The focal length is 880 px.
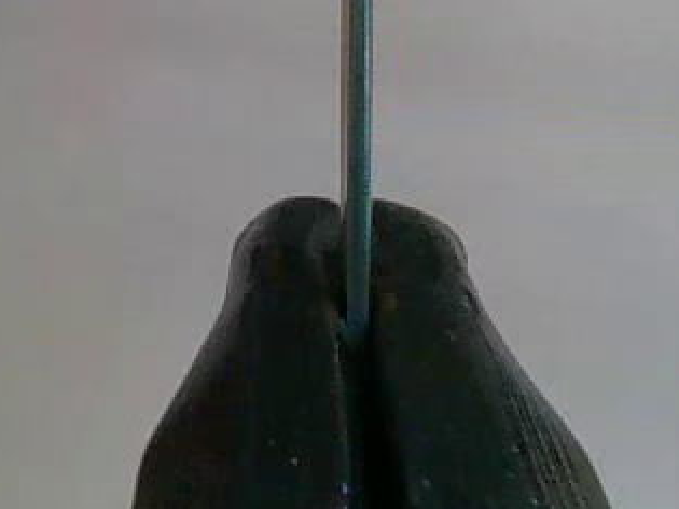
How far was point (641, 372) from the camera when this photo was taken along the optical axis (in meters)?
0.293

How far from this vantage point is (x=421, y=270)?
0.260 feet

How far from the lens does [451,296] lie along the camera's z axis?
0.250 ft

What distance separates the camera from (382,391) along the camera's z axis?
0.222ft

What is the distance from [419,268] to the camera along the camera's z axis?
80 millimetres

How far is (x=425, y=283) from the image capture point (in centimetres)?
7.7

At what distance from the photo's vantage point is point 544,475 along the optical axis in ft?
0.211
